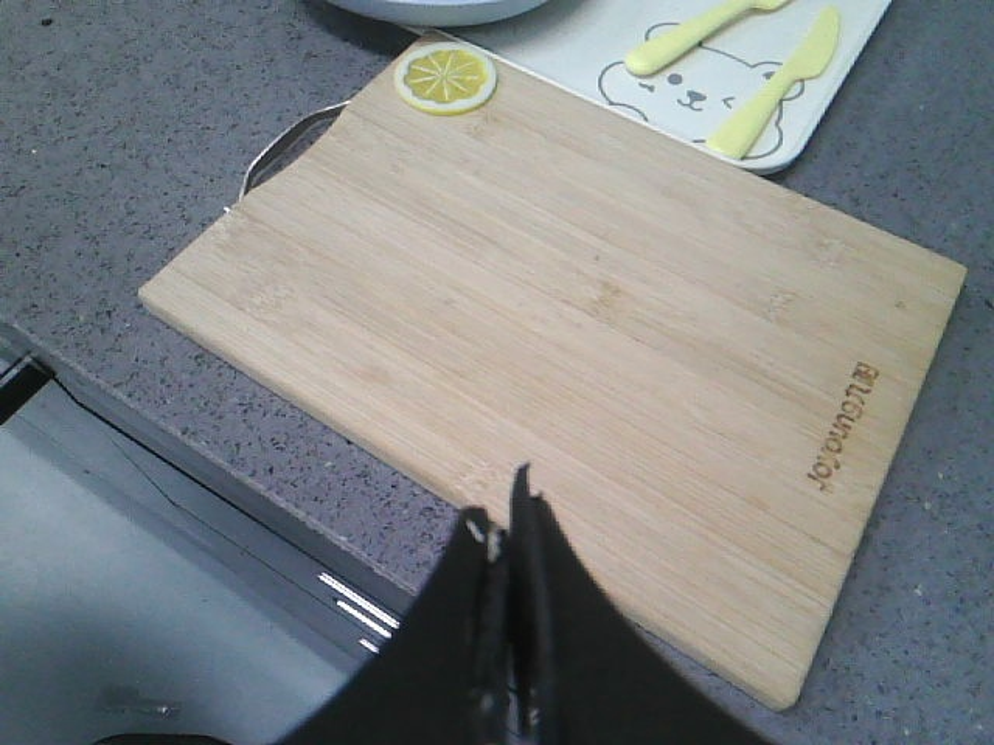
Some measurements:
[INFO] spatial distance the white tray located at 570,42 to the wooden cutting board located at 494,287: 0.210 m.
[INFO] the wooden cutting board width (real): 0.321 m.
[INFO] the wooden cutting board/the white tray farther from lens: The white tray.
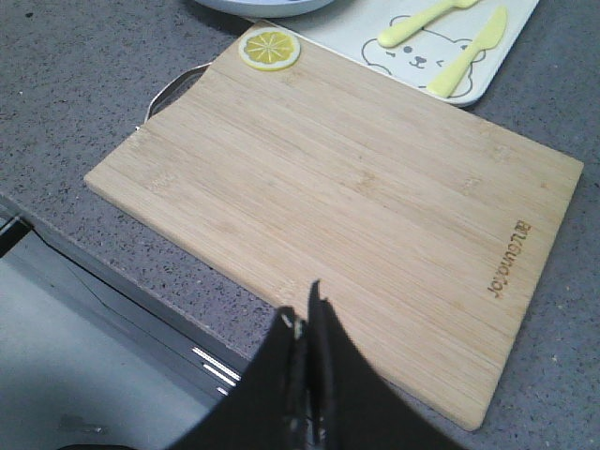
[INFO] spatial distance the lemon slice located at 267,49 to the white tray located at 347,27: 0.103 m.
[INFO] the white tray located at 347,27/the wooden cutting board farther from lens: The white tray.
